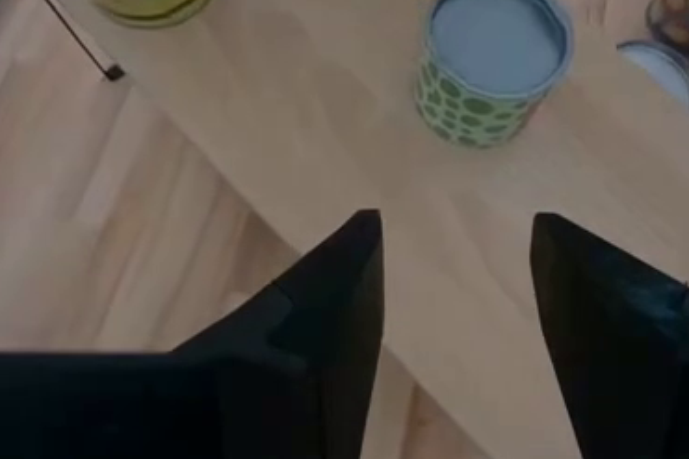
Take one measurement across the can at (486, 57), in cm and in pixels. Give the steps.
Real size ≈ 6.0 cm
Opposite edges: (430, 13), (542, 100)
Apparent size = √((542 − 430)² + (100 − 13)²) = 142 px
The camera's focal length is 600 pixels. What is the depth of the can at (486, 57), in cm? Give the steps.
Distance = focal length × real size ÷ apparent size = 600 × 6.0 ÷ 142 = 25.4 cm
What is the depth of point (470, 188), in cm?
28.9
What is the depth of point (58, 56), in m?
0.452
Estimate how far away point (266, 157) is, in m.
0.285
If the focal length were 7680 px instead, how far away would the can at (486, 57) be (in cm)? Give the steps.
Distance = focal length × real size ÷ apparent size = 7680 × 6.0 ÷ 142 = 324.5 cm
